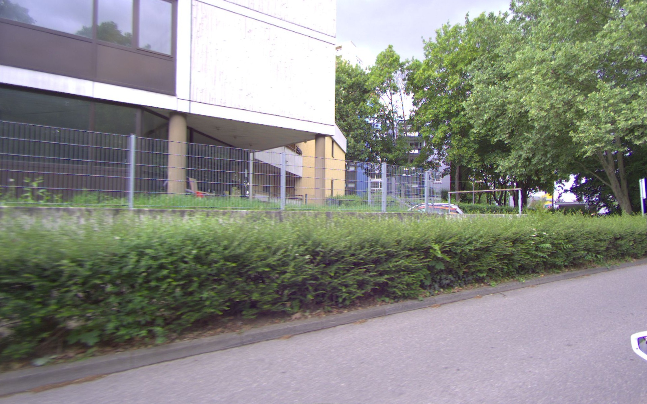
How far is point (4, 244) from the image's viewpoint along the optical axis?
293 centimetres

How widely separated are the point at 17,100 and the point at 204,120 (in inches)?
158

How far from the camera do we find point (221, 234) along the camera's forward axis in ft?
11.5

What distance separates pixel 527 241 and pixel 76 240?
23.7ft

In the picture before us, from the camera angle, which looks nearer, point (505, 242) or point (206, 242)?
point (206, 242)

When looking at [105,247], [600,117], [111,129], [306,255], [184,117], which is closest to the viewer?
[105,247]

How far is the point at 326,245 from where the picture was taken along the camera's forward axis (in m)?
4.18

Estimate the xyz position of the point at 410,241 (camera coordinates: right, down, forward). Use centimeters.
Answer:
(125, 53, 492)

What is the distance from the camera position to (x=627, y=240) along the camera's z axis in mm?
9518

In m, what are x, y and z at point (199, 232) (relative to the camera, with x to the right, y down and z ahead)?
(-1.36, 0.29, 3.56)

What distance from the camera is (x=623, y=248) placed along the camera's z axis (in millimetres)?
9432

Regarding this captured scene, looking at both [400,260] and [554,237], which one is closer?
[400,260]

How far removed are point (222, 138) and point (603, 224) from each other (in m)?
11.2

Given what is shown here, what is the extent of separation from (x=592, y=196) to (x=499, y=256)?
32.1 m

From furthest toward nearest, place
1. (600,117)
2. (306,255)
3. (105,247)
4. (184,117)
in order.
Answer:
(600,117) > (184,117) > (306,255) > (105,247)

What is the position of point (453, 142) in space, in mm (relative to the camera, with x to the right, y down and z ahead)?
(12203, -5724, 31715)

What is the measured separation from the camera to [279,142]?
1196 centimetres

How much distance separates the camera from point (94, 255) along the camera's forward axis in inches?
118

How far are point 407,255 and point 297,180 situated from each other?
16.9m

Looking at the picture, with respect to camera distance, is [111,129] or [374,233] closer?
[374,233]

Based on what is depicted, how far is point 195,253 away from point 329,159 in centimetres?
1963

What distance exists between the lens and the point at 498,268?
660 centimetres

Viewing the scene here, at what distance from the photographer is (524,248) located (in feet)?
21.7
